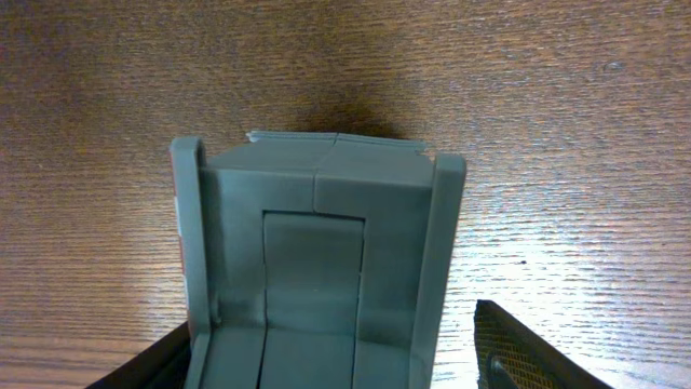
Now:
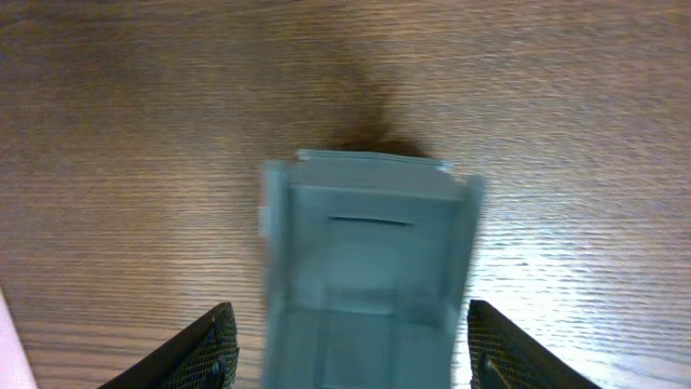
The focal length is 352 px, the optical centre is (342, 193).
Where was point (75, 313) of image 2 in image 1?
[27, 325]
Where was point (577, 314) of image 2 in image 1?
[585, 318]
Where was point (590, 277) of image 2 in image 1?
[598, 275]
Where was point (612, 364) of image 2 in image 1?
[625, 373]
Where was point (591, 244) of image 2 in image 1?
[600, 238]
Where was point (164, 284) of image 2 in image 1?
[122, 292]
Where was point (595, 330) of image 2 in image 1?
[605, 335]
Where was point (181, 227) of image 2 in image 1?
[136, 228]
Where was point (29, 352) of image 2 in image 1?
out of view
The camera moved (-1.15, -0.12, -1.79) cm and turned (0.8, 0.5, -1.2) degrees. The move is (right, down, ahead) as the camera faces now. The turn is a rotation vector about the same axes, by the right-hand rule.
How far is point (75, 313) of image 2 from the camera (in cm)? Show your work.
In image 1: (27, 325)
Lens distortion: small
With the camera's turn undone = (27, 325) rotated by (-0.8, -0.5, 1.2) degrees = (17, 325)
Disparity in x = 17 − 75 = -58 px
Pixels from centre = 17 − 342 = -325 px
Depth = (focal length × move right − pixels from centre × move ahead) / disparity = (352 × (-1.15) − (-325) × (-1.79)) / (-58) = (-404.8 − 581.75) / (-58) = -986.55 / (-58) = 17.0 cm
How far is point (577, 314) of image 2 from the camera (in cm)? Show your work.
In image 1: (585, 318)
Lens distortion: small
With the camera's turn undone = (585, 318) rotated by (-0.8, -0.5, 1.2) degrees = (579, 328)
Disparity in y = 328 − 314 = 14 px
Pixels from centre = 328 − 193 = 135 px
Depth = (focal length × move down − pixels from centre × move ahead) / disparity = (352 × (-0.12) − 135 × (-1.79)) / 14 = (-42.24 − (-241.65)) / 14 = 199.41 / 14 = 14.2 cm
